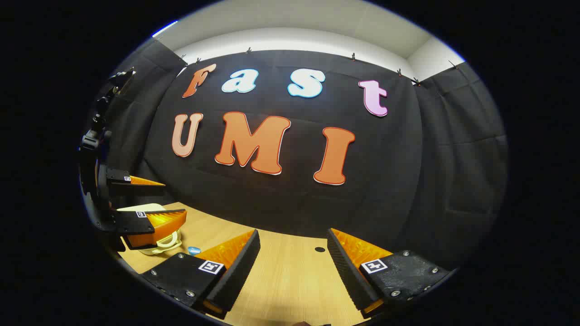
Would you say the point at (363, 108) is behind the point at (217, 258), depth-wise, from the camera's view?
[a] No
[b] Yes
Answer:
b
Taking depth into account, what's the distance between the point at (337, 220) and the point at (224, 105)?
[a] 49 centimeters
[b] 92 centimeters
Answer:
b
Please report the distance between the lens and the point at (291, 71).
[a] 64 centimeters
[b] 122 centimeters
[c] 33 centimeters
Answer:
a
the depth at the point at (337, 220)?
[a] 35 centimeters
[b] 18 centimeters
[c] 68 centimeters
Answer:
c
